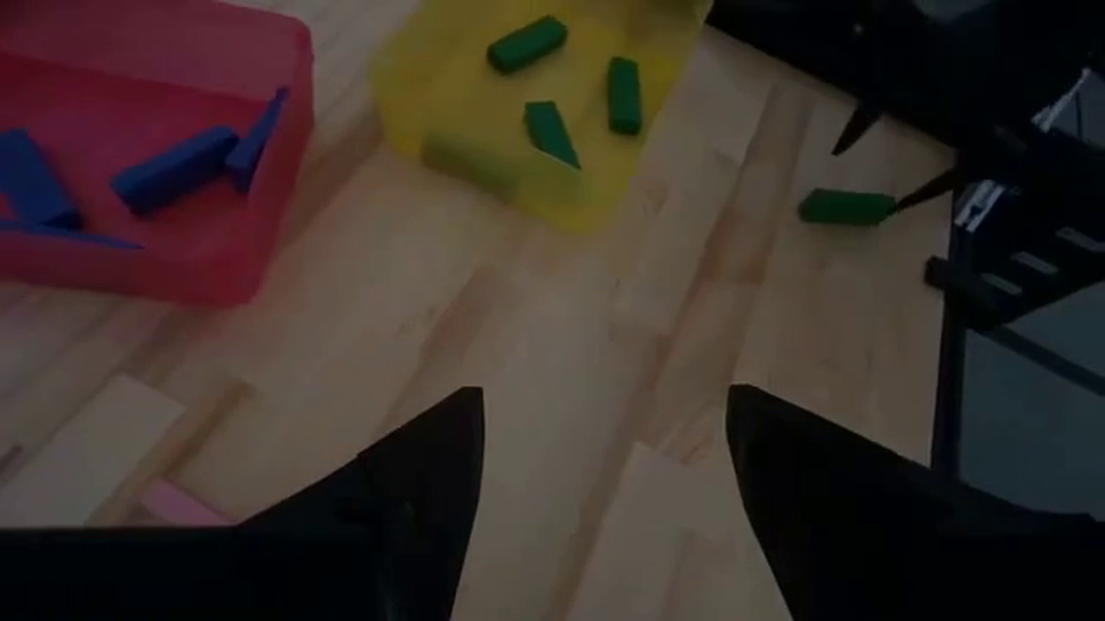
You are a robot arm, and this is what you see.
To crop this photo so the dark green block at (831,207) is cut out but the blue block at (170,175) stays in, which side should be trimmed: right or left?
right

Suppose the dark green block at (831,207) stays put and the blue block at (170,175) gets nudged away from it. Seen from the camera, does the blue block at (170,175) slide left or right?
left

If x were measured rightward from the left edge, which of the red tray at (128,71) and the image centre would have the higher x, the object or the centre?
the centre

